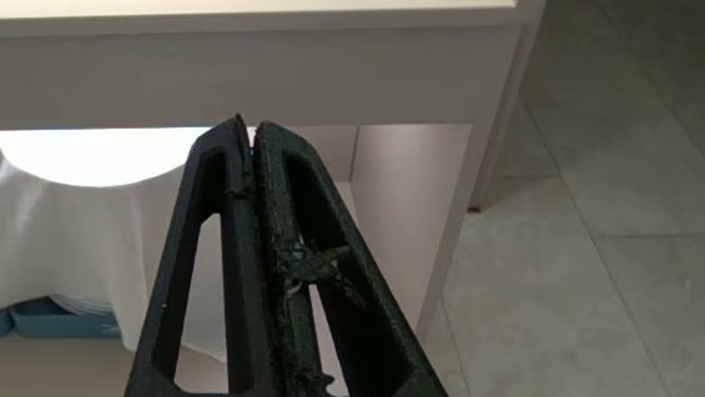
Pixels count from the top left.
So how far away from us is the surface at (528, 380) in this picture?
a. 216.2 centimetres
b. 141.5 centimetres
b. 141.5 centimetres
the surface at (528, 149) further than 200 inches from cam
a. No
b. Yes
a. No
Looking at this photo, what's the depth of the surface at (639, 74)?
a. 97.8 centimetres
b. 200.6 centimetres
b. 200.6 centimetres
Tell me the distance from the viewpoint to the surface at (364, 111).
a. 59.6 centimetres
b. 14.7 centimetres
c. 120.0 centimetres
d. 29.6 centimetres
a. 59.6 centimetres
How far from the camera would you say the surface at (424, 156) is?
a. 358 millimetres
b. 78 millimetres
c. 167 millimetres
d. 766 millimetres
d. 766 millimetres
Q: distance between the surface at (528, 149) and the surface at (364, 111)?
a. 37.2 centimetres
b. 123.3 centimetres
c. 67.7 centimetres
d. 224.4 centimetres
b. 123.3 centimetres
